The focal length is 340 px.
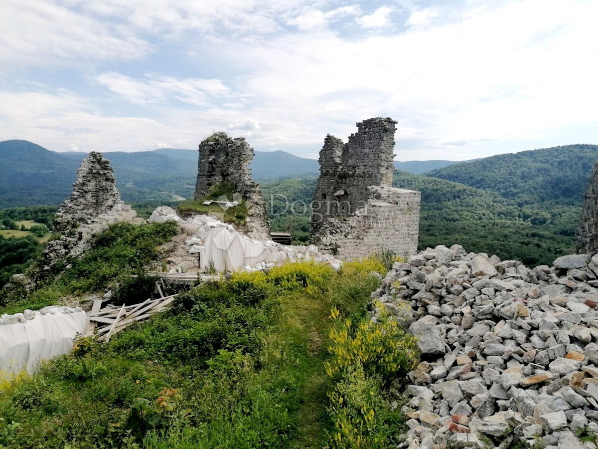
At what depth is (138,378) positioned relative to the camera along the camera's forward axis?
4914 mm

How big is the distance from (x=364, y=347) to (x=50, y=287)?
8.79m

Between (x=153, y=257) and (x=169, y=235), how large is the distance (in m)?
1.14

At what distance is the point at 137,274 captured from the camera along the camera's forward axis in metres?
8.68

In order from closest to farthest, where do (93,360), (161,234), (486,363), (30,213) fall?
(486,363) → (93,360) → (161,234) → (30,213)

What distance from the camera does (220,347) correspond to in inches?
229

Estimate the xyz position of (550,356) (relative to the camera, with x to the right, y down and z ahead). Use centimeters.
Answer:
(270, 142, 369)

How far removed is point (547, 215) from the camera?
4978cm

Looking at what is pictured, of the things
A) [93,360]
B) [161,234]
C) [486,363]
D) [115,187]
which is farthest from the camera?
[115,187]

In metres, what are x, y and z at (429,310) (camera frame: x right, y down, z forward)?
(2.02, 1.33, 5.33)

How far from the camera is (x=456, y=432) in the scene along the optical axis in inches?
128

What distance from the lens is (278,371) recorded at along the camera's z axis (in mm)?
5055

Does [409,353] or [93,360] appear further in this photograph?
[93,360]

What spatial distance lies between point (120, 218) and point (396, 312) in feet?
35.4

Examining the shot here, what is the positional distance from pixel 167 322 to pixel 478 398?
5.39 metres

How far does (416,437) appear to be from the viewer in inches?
135

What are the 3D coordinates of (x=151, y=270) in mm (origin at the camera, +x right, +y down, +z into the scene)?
(-3816, 1195, 8906)

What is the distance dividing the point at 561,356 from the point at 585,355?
0.66ft

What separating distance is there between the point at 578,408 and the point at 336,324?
344cm

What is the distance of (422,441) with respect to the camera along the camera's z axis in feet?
10.9

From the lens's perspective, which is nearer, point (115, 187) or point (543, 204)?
point (115, 187)

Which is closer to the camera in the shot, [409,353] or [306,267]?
[409,353]

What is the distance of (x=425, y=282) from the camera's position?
592 centimetres
